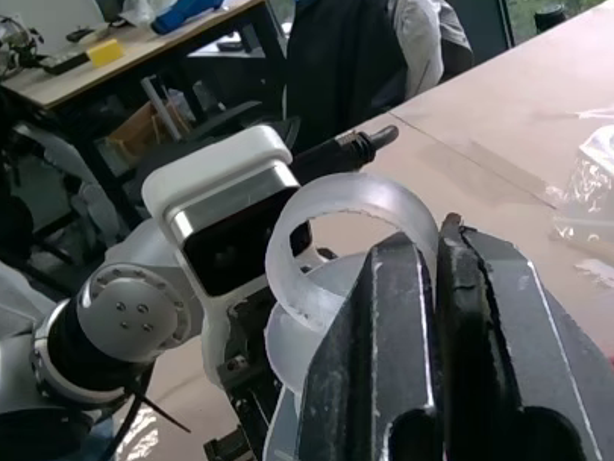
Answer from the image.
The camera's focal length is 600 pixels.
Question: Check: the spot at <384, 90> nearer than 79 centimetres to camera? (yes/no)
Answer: No.

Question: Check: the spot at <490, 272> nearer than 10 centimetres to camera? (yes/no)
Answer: Yes.

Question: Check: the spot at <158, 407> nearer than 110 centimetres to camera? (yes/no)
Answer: Yes.

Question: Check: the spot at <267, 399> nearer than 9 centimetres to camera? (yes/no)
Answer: No.

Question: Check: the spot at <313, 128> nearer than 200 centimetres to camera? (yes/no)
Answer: Yes.

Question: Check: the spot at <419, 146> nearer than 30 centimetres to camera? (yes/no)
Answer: No.

